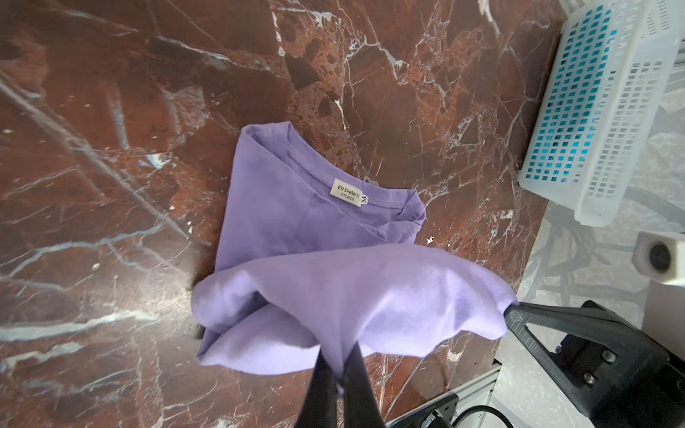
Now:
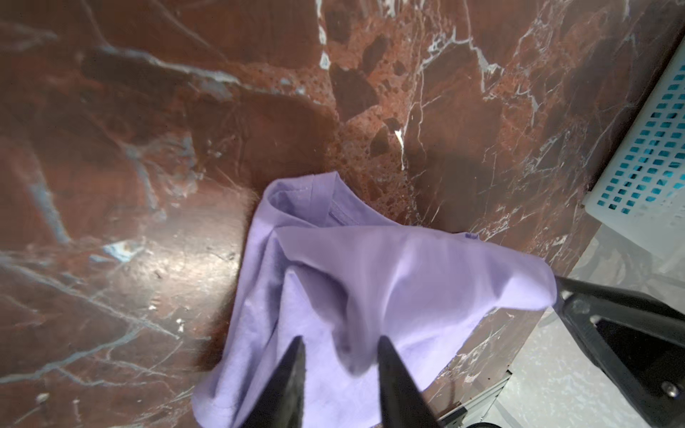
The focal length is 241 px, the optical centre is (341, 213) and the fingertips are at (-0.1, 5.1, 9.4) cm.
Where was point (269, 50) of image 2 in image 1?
[247, 43]
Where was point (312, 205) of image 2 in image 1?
[274, 142]
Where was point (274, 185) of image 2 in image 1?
[247, 127]
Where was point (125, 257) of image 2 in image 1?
[159, 165]
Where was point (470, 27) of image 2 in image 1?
[376, 36]
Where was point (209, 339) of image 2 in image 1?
[210, 244]
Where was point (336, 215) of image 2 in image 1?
[294, 156]
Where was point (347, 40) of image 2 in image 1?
[294, 40]
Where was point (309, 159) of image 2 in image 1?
[276, 113]
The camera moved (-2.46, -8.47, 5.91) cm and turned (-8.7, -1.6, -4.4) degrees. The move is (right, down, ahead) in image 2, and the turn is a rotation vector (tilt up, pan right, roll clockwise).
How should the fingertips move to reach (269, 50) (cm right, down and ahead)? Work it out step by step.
Same point in image 1: (247, 43)
Lens distortion: small, but non-square pixels can throw off triangulation
Depth ≈ 10.2 cm
Right of the camera ≈ -3.0 cm
Down from the camera ≈ -6.5 cm
From the fingertips = (right, down, depth) - fingertips = (-3.0, -6.5, 10.2) - (-0.1, 5.1, 9.4) = (-2.9, -11.6, 0.8) cm
Would closing now pinch that exact spot? no
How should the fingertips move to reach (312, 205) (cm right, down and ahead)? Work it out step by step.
Same point in image 1: (274, 142)
Lens distortion: small
With the camera's turn undone = (274, 142) rotated by (8.7, 1.6, 4.4) degrees = (285, 96)
Parallax in y = 96 - 205 = -109 px
Pixels from centre = 96 - 213 = -117 px
Depth = (focal length · move down - pixels from centre · move ahead) / parallax = (241 · (-8.47) - (-117) · 5.91) / (-109) = (-2041.27 - (-691.47)) / (-109) = -1349.8 / (-109) = 12.4 cm
Right of the camera = (x - centre x) · depth / focal length = (312 - 341) · 12.4 / 241 = -1.5 cm
Down from the camera = (y - centre y) · depth / focal length = (205 - 213) · 12.4 / 241 = -0.4 cm
From the fingertips = (right, down, depth) - fingertips = (-1.5, -0.4, 12.4) - (-0.1, 5.1, 9.4) = (-1.4, -5.5, 3.0) cm
Would closing now pinch that exact spot? no
